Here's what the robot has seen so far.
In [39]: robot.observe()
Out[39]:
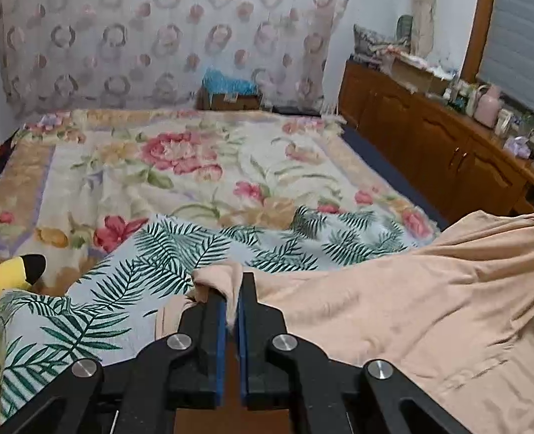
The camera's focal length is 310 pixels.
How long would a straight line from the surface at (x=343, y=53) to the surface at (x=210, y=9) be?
about 3.2 feet

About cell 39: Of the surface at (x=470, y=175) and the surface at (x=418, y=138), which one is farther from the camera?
the surface at (x=418, y=138)

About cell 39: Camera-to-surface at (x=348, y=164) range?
about 3.7 feet

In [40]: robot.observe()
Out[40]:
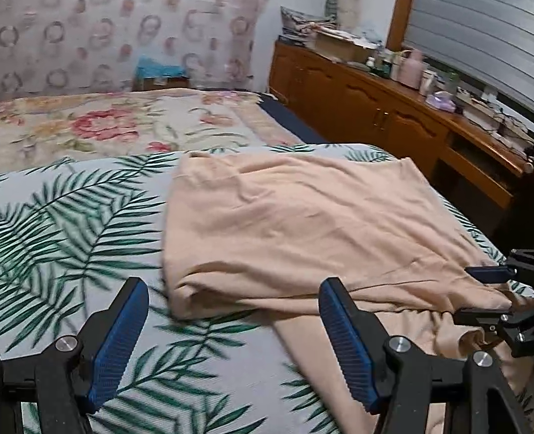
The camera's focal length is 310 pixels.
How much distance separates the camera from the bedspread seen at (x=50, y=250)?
about 0.6 feet

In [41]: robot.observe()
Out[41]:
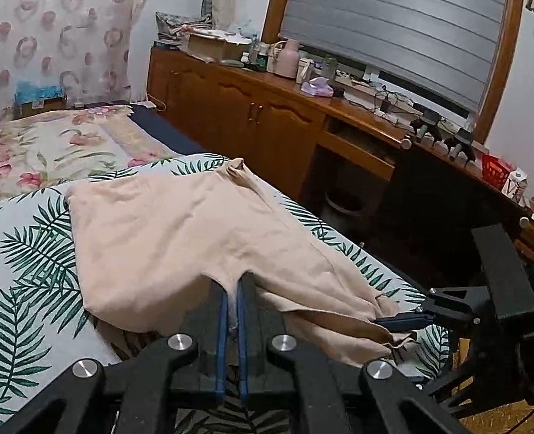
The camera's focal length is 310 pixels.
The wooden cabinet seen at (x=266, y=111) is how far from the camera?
about 4.9 feet

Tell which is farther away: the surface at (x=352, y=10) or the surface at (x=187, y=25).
the surface at (x=187, y=25)

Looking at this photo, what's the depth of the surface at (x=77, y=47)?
about 4.9 feet

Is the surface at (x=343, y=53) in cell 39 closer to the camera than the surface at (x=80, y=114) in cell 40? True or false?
false

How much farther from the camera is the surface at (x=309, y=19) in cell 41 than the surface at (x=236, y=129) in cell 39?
1.5 feet

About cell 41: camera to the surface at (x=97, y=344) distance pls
about 0.6 feet

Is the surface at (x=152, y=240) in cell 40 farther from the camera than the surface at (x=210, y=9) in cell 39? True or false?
false

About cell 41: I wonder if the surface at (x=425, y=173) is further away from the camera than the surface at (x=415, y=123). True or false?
false

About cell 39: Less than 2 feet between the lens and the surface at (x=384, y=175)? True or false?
false

